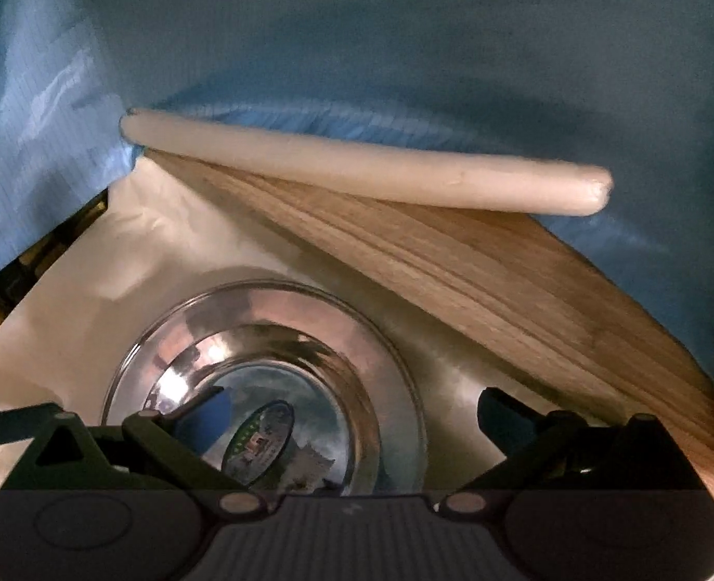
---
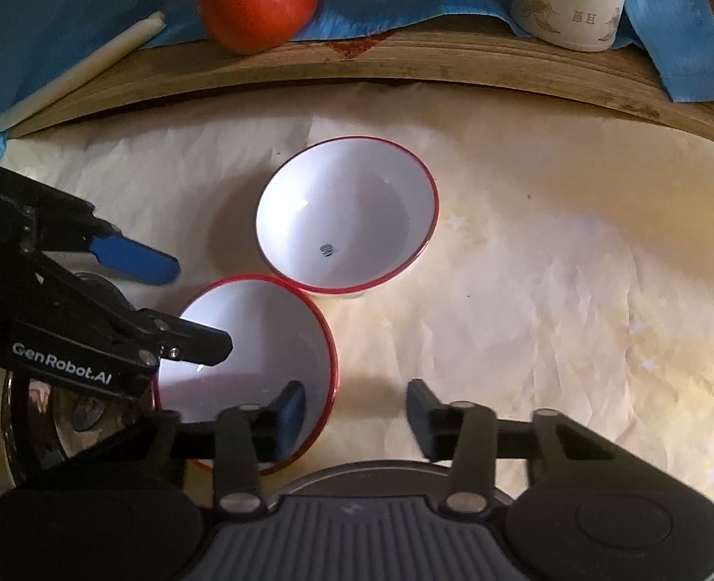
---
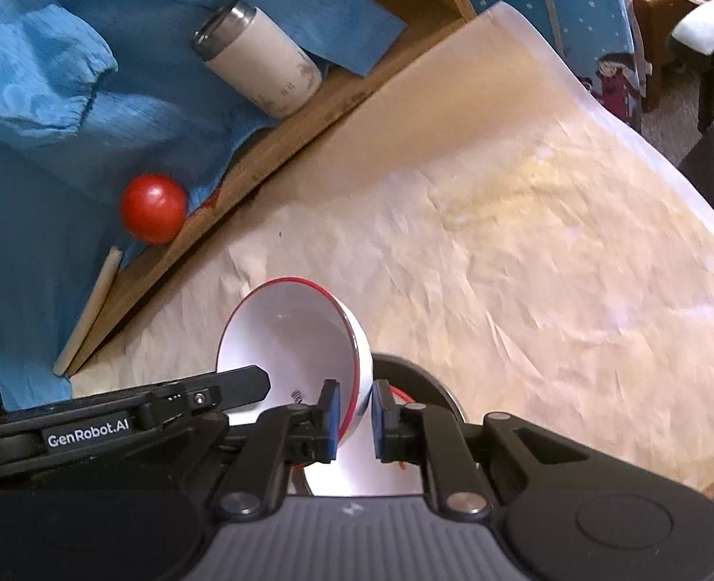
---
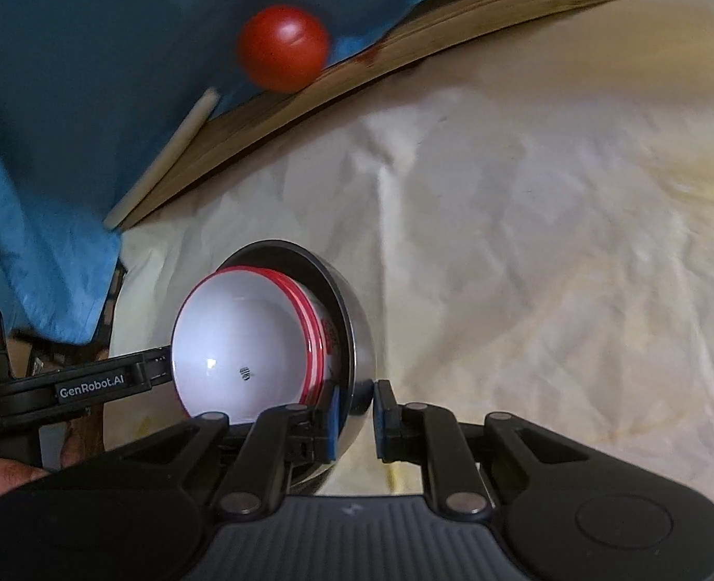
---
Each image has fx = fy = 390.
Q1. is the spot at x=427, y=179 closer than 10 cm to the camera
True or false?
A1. false

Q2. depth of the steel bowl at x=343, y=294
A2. 14.6 cm

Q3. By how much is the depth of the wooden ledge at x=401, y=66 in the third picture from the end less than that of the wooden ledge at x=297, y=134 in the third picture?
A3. 13.8 cm

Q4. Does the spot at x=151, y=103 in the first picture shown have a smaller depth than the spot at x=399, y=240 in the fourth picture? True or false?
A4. true

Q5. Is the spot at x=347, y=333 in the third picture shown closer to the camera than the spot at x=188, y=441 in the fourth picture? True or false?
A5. false

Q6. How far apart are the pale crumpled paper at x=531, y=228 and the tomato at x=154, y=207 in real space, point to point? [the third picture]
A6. 32.2 cm

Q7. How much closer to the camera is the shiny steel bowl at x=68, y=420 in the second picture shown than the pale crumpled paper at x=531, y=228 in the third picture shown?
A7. 6.5 cm

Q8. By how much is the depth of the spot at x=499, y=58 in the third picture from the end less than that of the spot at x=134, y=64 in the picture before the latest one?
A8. 10.6 cm

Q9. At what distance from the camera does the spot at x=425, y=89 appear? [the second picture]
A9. 21.5 cm

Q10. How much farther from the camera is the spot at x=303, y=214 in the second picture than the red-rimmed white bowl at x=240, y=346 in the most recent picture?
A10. 4.3 cm

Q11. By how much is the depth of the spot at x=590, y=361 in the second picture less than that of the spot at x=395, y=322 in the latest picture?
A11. 8.1 cm

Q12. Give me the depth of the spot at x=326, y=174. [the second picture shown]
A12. 19.7 cm

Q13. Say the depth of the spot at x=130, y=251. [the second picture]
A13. 18.9 cm

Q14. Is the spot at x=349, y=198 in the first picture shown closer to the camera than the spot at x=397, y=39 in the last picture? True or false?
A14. true

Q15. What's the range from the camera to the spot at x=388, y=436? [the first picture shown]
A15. 16.8 cm

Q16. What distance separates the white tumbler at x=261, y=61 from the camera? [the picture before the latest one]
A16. 27.0 cm

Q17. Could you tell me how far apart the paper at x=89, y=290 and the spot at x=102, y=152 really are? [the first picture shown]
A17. 9.1 cm

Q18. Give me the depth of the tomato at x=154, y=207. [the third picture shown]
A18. 32.8 cm

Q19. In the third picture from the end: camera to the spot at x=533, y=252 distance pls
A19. 19.1 cm

